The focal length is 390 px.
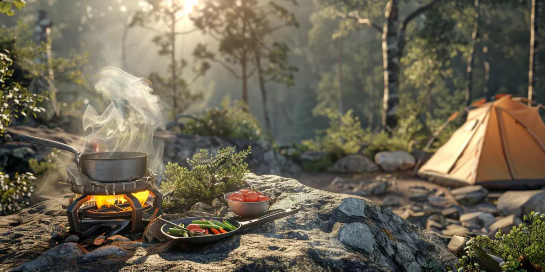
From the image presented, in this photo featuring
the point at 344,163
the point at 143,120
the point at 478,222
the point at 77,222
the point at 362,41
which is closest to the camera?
the point at 77,222

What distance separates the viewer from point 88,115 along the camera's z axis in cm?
398

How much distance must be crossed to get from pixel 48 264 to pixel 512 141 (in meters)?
10.0

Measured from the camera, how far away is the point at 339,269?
8.50ft

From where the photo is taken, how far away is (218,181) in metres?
4.35

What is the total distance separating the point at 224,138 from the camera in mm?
10156

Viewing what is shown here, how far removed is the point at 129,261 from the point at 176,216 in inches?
37.4

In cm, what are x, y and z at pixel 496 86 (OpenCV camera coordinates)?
(1833, -406, 3184)

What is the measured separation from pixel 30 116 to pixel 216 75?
2366 inches

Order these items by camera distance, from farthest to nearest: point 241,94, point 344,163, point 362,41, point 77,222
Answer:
point 241,94
point 362,41
point 344,163
point 77,222

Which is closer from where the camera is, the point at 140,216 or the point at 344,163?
the point at 140,216

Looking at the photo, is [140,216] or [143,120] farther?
[143,120]

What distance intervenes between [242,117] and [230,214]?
28.6 ft

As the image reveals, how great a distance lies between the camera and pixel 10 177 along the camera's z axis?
5.94 metres

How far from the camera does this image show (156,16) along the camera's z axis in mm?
19969

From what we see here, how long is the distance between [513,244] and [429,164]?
7.96 m

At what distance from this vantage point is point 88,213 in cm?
359

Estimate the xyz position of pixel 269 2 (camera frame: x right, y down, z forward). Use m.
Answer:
(-0.12, -6.22, 18.02)

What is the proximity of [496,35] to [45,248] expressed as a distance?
2721cm

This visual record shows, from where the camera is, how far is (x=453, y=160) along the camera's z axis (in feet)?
32.2

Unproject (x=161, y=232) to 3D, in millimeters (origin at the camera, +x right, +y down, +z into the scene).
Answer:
(-907, 791, 3180)

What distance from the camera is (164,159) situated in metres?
8.77
